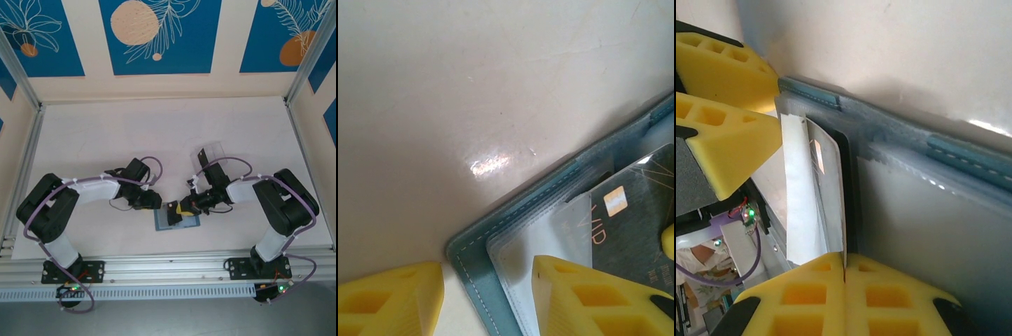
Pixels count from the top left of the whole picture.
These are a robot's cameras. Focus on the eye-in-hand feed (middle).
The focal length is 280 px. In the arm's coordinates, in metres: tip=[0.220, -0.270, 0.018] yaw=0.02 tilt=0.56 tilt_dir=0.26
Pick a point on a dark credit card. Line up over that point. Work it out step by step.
Dark credit card: at (637, 216)
Where the gripper would land: (480, 266)
Gap right in the picture ~ 0.064 m
Gap up in the picture ~ 0.008 m
Picture right, in the arm's axes = (cos(yaw), sin(yaw)) = (cos(0.02), sin(0.02)) = (1.000, 0.020)
Picture up, in the arm's axes = (-sin(yaw), cos(yaw)) = (-0.020, 1.000)
Move = gap right * picture right + gap up * picture up = 0.064 * (1.000, 0.020) + 0.008 * (-0.020, 1.000) = (0.064, 0.009) m
Target = tip + move = (0.220, -0.270) + (0.064, 0.009) = (0.284, -0.261) m
Distance to move = sqrt(0.064**2 + 0.009**2) = 0.065 m
Lined up already (within 0.02 m)? 0.065 >= 0.02, so no
